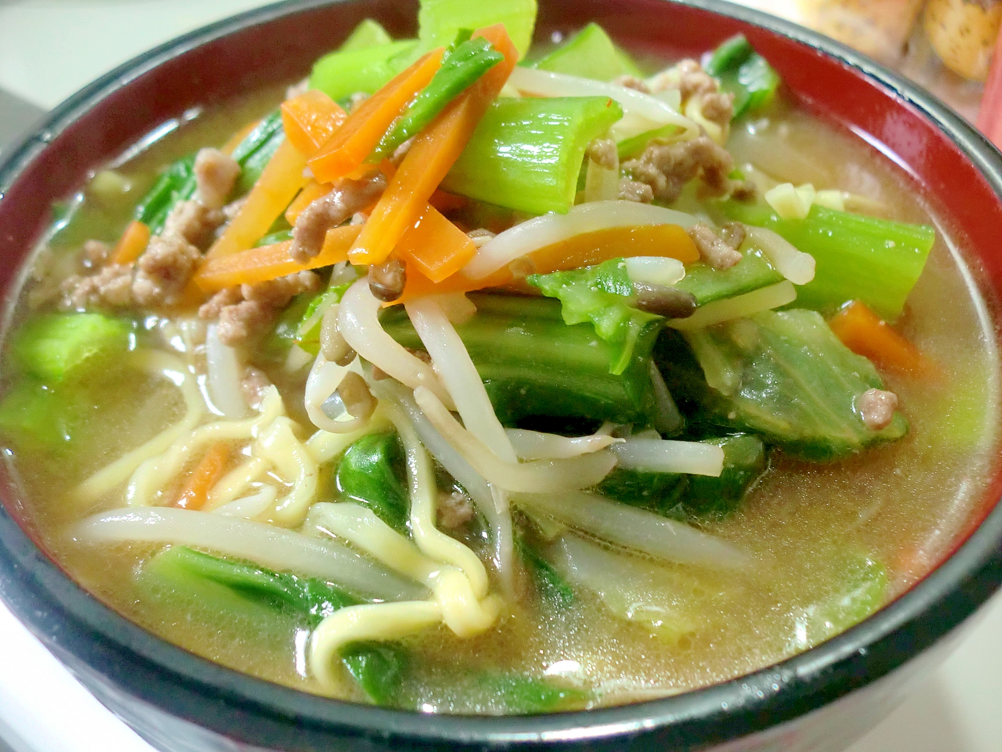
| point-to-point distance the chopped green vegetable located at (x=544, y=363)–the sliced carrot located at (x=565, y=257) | 0.016m |
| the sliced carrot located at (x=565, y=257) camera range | 0.168m |
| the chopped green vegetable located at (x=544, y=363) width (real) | 0.018m |
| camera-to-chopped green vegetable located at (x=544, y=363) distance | 0.165m |
